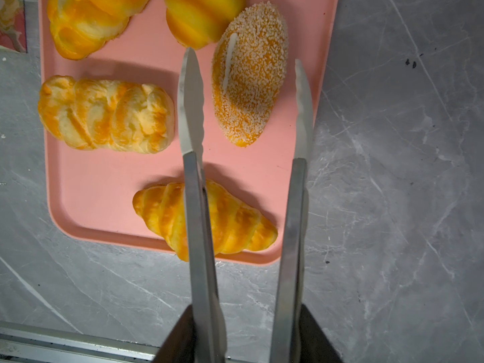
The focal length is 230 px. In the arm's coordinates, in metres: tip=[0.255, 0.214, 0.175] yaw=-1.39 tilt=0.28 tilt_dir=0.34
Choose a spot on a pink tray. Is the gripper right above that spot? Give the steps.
Pink tray: at (103, 194)
Spot straight below the gripper: (249, 212)
Error right in the image ≈ -0.163 m
Error up in the image ≈ 0.013 m
Image right, in the arm's axes = (cos(yaw), sin(yaw)) = (cos(-1.39), sin(-1.39)) = (0.180, -0.984)
Image up, in the arm's axes = (-sin(yaw), cos(yaw)) = (0.984, 0.180)
Move = error right · image right + error up · image up = -0.163 · (0.180, -0.984) + 0.013 · (0.984, 0.180) = (-0.017, 0.163) m
Target = tip + move = (0.255, 0.214) + (-0.017, 0.163) = (0.238, 0.377) m
Distance to move = √((-0.017)² + 0.163²) = 0.164 m
Lined up (within 0.02 m)? 0.164 ≥ 0.02, so no
